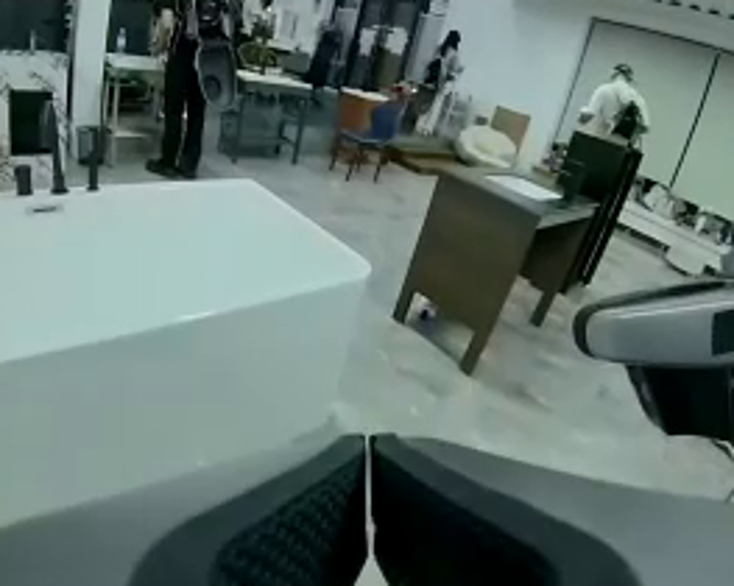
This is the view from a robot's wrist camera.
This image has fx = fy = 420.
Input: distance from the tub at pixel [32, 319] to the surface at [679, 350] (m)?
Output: The distance is about 0.875 m.
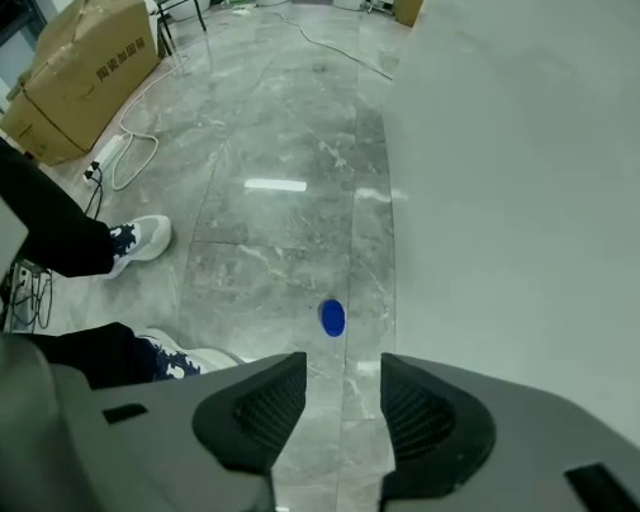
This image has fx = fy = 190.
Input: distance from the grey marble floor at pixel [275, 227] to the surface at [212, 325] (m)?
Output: The distance is about 0.275 m.
